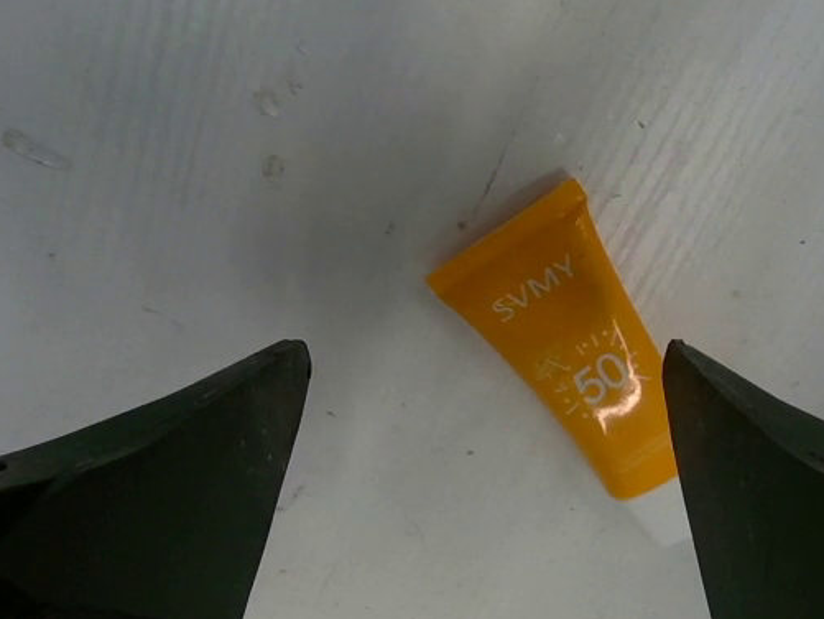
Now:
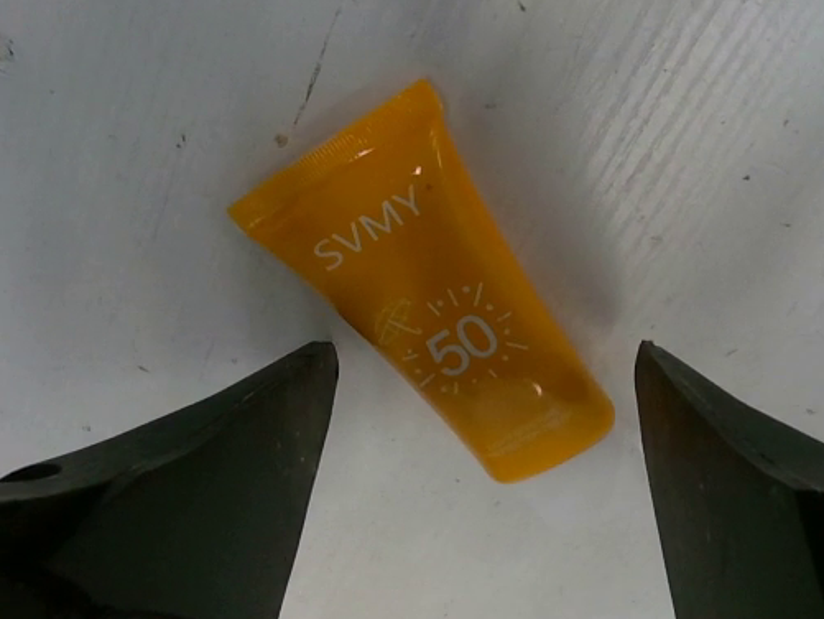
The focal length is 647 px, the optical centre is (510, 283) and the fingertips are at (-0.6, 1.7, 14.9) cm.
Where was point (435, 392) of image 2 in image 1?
[577, 418]
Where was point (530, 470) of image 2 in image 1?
[649, 483]
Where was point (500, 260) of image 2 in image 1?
[627, 311]
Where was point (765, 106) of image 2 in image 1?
[814, 188]
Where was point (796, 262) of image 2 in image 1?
out of view
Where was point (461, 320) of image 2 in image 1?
[600, 358]
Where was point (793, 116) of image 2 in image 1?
out of view
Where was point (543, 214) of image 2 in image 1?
[652, 276]
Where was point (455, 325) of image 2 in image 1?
[595, 362]
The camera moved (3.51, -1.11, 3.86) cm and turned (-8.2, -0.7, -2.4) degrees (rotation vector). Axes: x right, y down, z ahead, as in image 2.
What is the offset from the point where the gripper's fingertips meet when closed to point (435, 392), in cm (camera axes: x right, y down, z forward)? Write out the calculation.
In image 1: (577, 418)
Lens distortion: small
Corrected for the turn = (577, 418) rotated by (8.2, 0.7, 2.4) degrees = (580, 326)
Shift in x = 580 - 435 = 145 px
Pixels from centre = 580 - 510 = 70 px
Depth = (focal length × move right - pixels from centre × move ahead) / shift = (647 × 3.51 - 70 × 3.86) / 145 = (2270.97 - 270.2) / 145 = 2000.77 / 145 = 13.8 cm
Right of the camera = (x - centre x) × depth / focal length = (435 - 510) × 13.8 / 647 = -1.6 cm
Down from the camera = (y - centre y) × depth / focal length = (392 - 283) × 13.8 / 647 = 2.3 cm
Offset = (right, down, depth) - fingertips = (-1.6, 2.3, 13.8) - (-0.6, 1.7, 14.9) = (-1.0, 0.6, -1.1) cm
Would closing now pinch that exact spot? yes
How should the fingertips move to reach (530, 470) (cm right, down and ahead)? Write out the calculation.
In image 1: (649, 483)
Lens distortion: small
Corrected for the turn = (649, 483) rotated by (8.2, 0.7, 2.4) degrees = (646, 391)
Shift in x = 646 - 530 = 116 px
Pixels from centre = 646 - 510 = 136 px
Depth = (focal length × move right - pixels from centre × move ahead) / shift = (647 × 3.51 - 136 × 3.86) / 116 = (2270.97 - 524.96) / 116 = 1746.01 / 116 = 15.1 cm
Right of the camera = (x - centre x) × depth / focal length = (530 - 510) × 15.1 / 647 = 0.5 cm
Down from the camera = (y - centre y) × depth / focal length = (470 - 283) × 15.1 / 647 = 4.4 cm
Offset = (right, down, depth) - fingertips = (0.5, 4.4, 15.1) - (-0.6, 1.7, 14.9) = (1.1, 2.7, 0.2) cm
Would closing now pinch that exact spot? maybe
